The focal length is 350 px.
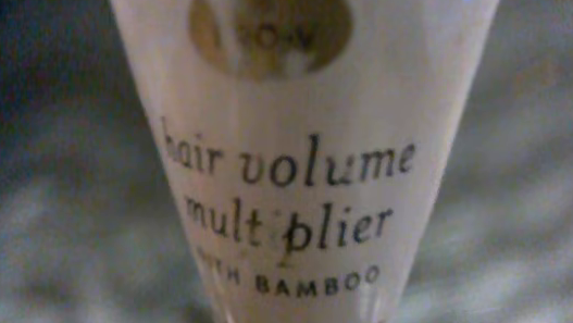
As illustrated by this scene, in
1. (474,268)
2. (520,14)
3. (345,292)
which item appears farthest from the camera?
(474,268)

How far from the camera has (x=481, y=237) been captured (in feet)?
0.40

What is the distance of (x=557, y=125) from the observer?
0.12 metres

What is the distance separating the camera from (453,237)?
0.12 m

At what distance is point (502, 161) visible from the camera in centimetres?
11.6

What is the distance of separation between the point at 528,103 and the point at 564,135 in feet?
0.06

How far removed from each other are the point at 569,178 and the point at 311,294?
11.4 cm

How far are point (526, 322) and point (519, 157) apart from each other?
69mm

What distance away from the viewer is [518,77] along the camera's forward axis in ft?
0.36

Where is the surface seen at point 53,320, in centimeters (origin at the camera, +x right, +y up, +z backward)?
(-9.1, -6.2, -14.4)

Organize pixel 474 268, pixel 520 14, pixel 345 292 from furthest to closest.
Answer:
pixel 474 268
pixel 520 14
pixel 345 292

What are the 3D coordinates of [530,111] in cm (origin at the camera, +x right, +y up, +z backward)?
(8.2, 1.7, -11.3)

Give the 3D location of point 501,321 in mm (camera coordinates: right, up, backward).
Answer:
(84, -62, -132)

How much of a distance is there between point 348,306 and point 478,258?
84mm

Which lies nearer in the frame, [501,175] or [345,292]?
[345,292]

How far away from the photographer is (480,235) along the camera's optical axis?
0.402ft

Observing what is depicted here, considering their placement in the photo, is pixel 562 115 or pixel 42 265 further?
pixel 42 265

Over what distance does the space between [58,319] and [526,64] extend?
0.20 metres

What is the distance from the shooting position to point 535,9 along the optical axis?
0.10 m

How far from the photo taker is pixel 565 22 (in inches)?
4.17

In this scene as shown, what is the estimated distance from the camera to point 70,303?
0.466 feet

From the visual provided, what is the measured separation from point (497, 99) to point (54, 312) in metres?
0.18

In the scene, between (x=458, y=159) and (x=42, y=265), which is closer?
(x=458, y=159)
